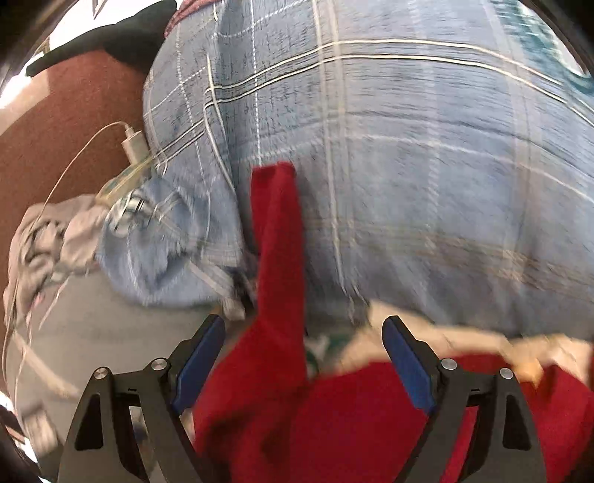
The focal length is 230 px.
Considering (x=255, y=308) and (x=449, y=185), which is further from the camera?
(x=255, y=308)

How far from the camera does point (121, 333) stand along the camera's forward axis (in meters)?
0.18

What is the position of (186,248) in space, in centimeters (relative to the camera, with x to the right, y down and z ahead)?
(-12.0, -0.5, 21.9)

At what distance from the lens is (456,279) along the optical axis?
0.491 ft

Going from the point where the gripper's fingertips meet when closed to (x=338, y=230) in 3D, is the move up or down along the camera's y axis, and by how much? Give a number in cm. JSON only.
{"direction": "up", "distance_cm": 5.5}

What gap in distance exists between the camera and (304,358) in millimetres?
173

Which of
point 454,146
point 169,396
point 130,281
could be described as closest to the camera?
point 169,396

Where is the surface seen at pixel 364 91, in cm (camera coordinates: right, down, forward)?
(4.7, -11.9, 13.3)

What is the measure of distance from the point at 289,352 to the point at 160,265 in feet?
0.53

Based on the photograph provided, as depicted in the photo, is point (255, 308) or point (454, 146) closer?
point (454, 146)

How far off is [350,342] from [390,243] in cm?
11.0

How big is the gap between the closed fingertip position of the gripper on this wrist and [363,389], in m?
0.08

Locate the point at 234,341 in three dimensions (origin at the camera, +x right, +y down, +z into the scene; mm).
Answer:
(-76, 100, 241)

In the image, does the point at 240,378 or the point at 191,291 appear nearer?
the point at 240,378

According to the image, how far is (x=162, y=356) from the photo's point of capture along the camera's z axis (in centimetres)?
18.7

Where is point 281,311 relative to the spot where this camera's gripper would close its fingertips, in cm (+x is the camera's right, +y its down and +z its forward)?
(-1.7, 1.0, 5.3)

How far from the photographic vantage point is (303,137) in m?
0.17

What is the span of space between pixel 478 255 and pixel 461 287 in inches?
1.21

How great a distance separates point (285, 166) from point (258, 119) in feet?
0.24

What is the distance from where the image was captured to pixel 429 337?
0.579ft

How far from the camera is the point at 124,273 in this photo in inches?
7.70

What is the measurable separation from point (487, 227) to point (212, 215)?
0.25 metres

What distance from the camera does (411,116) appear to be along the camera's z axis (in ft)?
0.41

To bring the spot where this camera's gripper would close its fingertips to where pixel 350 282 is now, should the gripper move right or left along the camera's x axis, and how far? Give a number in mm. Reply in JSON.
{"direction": "right", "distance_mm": 44}

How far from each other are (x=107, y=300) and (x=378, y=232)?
28.3 cm

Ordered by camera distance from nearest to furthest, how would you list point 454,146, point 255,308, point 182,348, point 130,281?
point 182,348 → point 454,146 → point 130,281 → point 255,308

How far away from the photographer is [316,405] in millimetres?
151
